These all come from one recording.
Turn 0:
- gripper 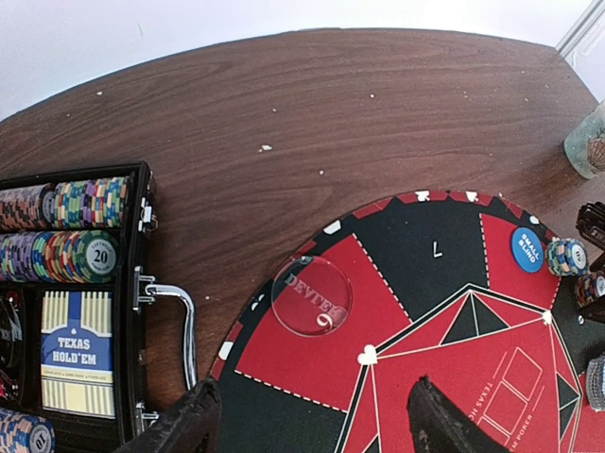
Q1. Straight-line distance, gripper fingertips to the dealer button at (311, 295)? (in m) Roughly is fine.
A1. 0.14 m.

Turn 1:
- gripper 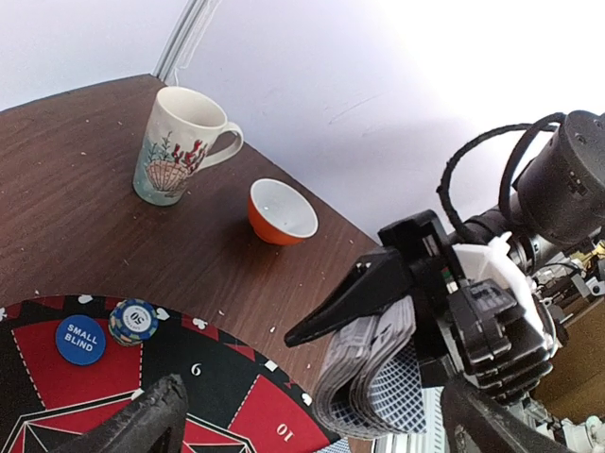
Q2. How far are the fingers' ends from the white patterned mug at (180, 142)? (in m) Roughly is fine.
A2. 0.32 m.

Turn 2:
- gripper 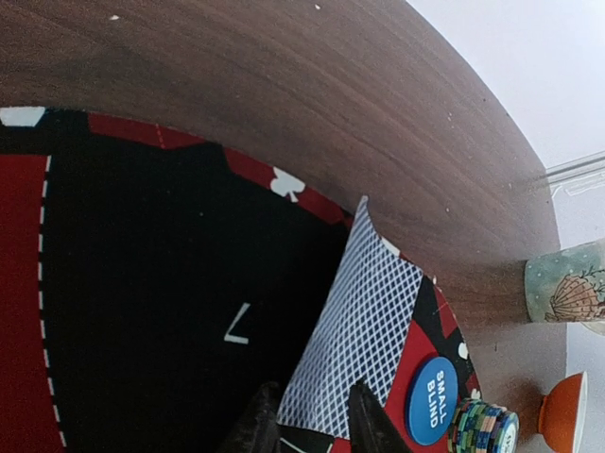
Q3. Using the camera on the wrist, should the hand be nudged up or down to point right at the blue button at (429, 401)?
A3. Down.

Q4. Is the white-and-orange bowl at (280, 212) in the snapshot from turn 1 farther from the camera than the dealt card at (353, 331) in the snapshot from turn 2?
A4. Yes.

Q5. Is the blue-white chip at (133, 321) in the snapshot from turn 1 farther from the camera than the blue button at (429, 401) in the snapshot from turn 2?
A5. Yes.

